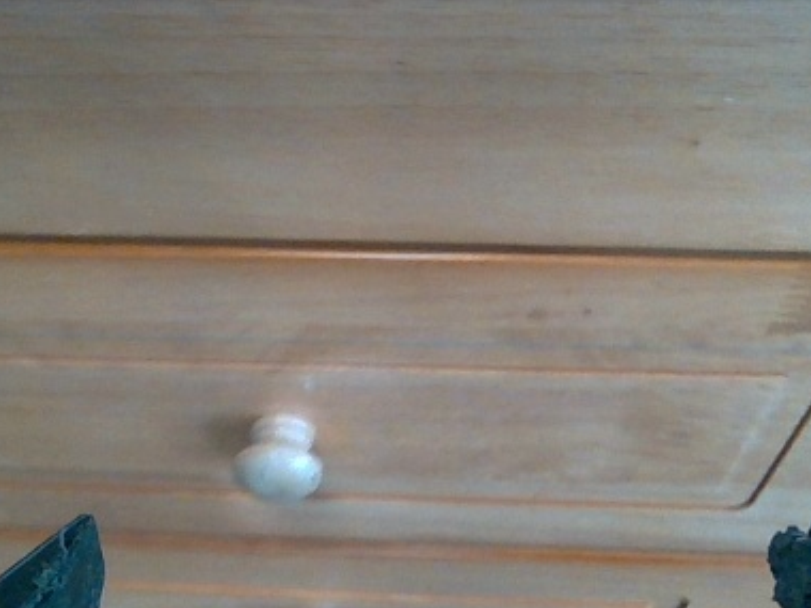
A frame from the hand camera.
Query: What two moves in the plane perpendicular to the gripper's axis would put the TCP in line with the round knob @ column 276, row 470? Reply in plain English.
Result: It's 33 mm left and 75 mm down.
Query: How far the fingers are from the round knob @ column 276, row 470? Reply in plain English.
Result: Roughly 135 mm.
